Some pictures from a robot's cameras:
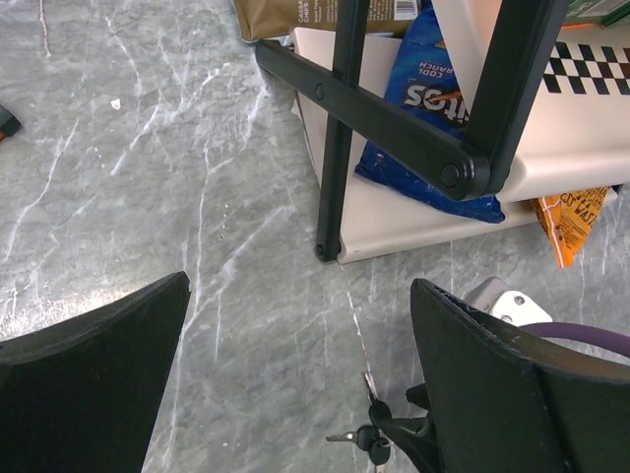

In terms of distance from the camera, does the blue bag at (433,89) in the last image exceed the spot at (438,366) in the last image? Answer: Yes.
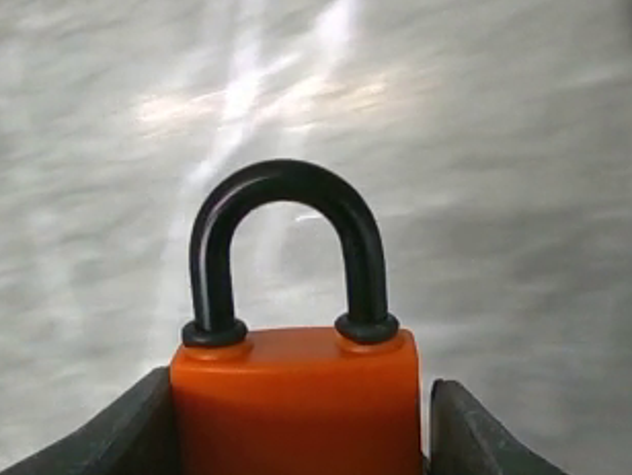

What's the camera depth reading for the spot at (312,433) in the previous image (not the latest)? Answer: Roughly 0.349 m.
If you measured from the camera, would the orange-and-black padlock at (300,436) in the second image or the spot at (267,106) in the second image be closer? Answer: The orange-and-black padlock at (300,436) in the second image.
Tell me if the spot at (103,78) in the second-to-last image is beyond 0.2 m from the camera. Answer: Yes.
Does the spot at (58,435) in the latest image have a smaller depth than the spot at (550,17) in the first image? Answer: No.
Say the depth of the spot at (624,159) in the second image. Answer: Roughly 0.236 m.
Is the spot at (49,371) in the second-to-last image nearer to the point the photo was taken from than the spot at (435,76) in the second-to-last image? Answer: Yes.
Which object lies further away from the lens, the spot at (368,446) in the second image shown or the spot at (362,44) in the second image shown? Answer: The spot at (362,44) in the second image shown.
